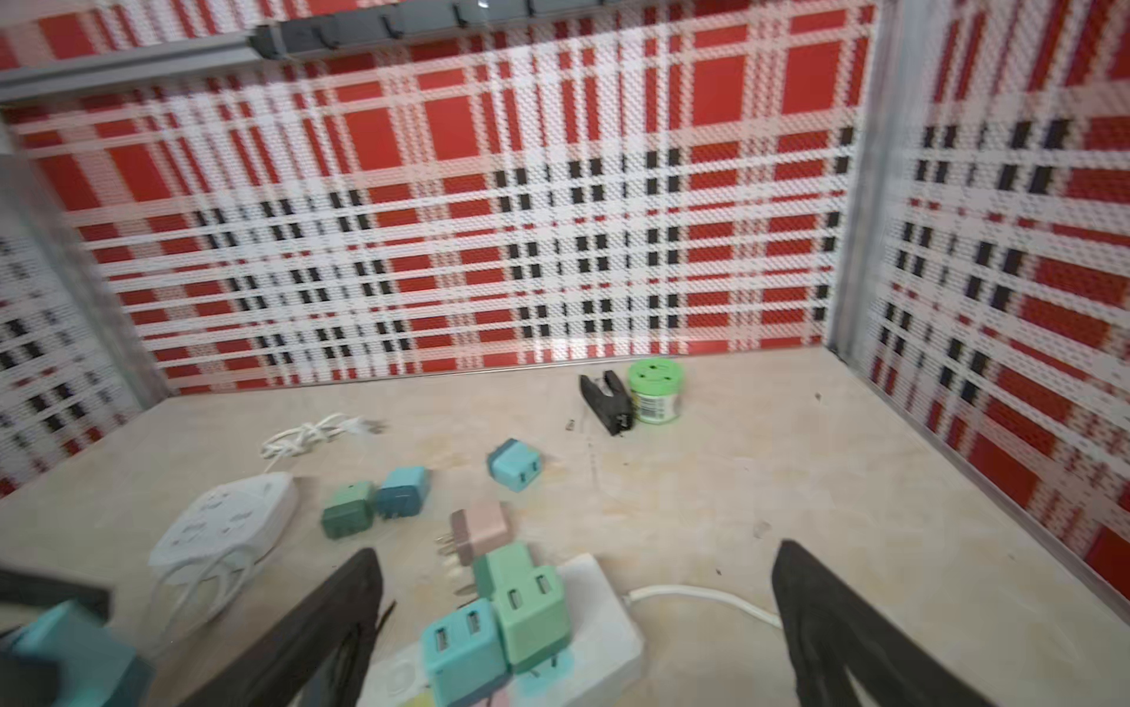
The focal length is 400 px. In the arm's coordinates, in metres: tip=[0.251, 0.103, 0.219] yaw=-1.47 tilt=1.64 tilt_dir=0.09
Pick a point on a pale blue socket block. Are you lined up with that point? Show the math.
Pale blue socket block: at (465, 658)
Going straight down, the gripper lands: below the picture
Gap right in the picture: about -0.071 m
Gap up in the picture: about 0.069 m
Picture right, in the arm's axes = (cos(yaw), sin(yaw)) = (cos(-1.47), sin(-1.47)) = (0.101, -0.995)
Picture up, in the arm's axes = (-sin(yaw), cos(yaw)) = (0.995, 0.101)
Move = gap right * picture right + gap up * picture up = -0.071 * (0.101, -0.995) + 0.069 * (0.995, 0.101) = (0.061, 0.078) m
New position = tip + move = (0.251, 0.103) + (0.061, 0.078) = (0.312, 0.181) m
Length of the move = sqrt(0.061^2 + 0.078^2) = 0.099 m
Lined up (within 0.02 m)? 0.099 >= 0.02, so no
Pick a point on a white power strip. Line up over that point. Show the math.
White power strip: at (241, 514)
Going straight down, the gripper lands: below the picture
Gap right in the picture: about -0.341 m
Gap up in the picture: about 0.232 m
Picture right, in the arm's axes = (cos(yaw), sin(yaw)) = (cos(-1.47), sin(-1.47)) = (0.101, -0.995)
Picture up, in the arm's axes = (-sin(yaw), cos(yaw)) = (0.995, 0.101)
Move = gap right * picture right + gap up * picture up = -0.341 * (0.101, -0.995) + 0.232 * (0.995, 0.101) = (0.196, 0.363) m
New position = tip + move = (0.251, 0.103) + (0.196, 0.363) = (0.447, 0.466) m
Length of the move = sqrt(0.196^2 + 0.363^2) = 0.413 m
Lined up already (within 0.02 m)? 0.413 >= 0.02, so no
